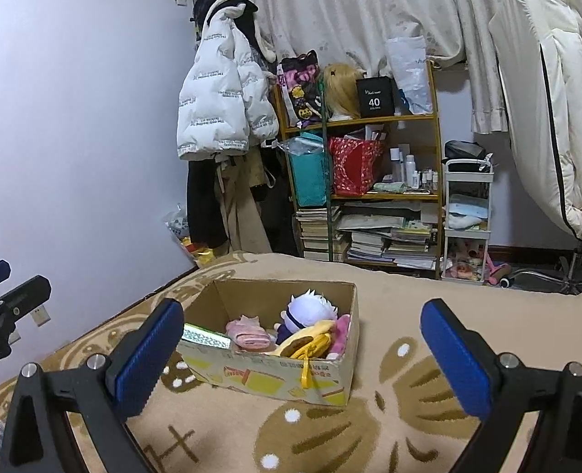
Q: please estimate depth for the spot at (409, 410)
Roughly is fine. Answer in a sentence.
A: In this image, the depth of the spot at (409, 410) is roughly 29 centimetres.
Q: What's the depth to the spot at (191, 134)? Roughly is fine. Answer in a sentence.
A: The spot at (191, 134) has a depth from the camera of 99 centimetres.
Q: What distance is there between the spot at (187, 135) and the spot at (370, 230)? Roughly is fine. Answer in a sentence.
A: Between the spot at (187, 135) and the spot at (370, 230), the distance is 88 centimetres.
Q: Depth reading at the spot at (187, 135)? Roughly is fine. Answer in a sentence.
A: The spot at (187, 135) sits 100 centimetres from the camera.
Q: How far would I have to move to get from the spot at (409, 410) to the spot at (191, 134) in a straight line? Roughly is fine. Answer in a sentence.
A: The spot at (409, 410) and the spot at (191, 134) are 108 centimetres apart.
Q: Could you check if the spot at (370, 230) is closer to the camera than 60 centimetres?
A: Nope.
